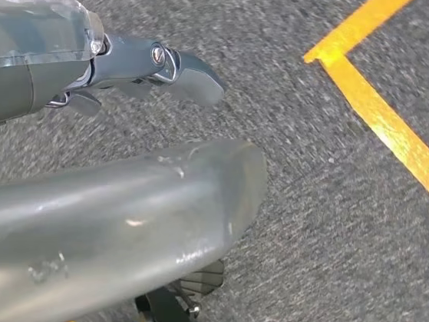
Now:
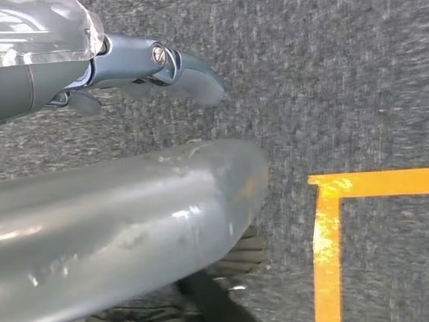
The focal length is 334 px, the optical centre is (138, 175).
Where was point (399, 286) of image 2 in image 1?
[377, 288]
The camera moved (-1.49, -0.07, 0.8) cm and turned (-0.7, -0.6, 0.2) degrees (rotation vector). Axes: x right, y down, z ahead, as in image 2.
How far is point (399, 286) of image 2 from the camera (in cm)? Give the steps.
Match in image 1: (377, 288)
Lens distortion: too large to triangulate
Depth by eye: about 40.1 cm
